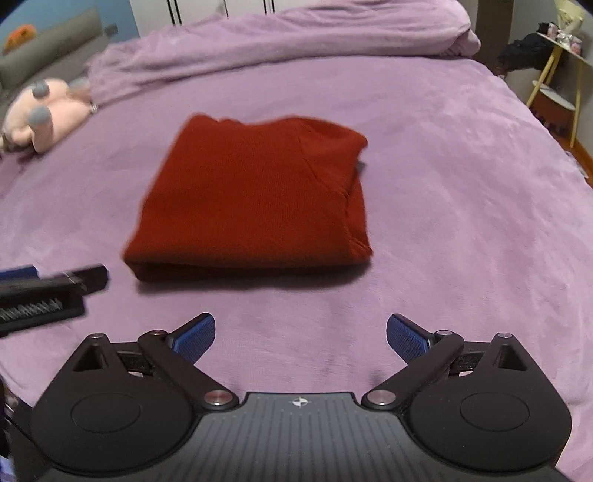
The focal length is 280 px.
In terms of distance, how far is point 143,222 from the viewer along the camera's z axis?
9.59 inches

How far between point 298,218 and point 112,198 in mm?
328

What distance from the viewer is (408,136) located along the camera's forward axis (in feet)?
1.19

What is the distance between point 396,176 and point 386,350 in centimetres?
21.0

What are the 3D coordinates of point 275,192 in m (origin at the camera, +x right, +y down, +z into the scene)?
(-0.023, -0.054, 0.248)

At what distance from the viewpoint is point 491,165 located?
1.027 ft

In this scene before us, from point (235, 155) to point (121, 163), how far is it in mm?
306

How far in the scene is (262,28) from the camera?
0.70m

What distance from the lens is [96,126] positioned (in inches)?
23.46

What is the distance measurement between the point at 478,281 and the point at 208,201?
0.861 ft

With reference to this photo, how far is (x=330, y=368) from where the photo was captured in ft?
0.63

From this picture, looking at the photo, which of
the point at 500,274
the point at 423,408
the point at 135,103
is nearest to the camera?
the point at 423,408

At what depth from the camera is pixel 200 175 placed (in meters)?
0.26

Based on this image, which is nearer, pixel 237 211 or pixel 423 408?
pixel 423 408

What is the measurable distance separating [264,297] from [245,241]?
0.167ft

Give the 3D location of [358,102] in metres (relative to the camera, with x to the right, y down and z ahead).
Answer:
(0.103, -0.268, 0.439)

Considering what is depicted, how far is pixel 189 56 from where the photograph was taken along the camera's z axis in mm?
651

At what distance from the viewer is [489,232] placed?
24.5 cm

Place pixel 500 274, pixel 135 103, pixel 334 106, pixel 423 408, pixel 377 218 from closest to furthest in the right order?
pixel 423 408
pixel 500 274
pixel 377 218
pixel 334 106
pixel 135 103

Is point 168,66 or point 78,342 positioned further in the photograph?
point 168,66

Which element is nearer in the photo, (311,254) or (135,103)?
(311,254)

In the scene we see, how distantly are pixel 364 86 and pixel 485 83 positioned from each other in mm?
361

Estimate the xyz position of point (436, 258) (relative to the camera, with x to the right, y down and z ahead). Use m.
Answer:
(0.127, 0.006, 0.237)
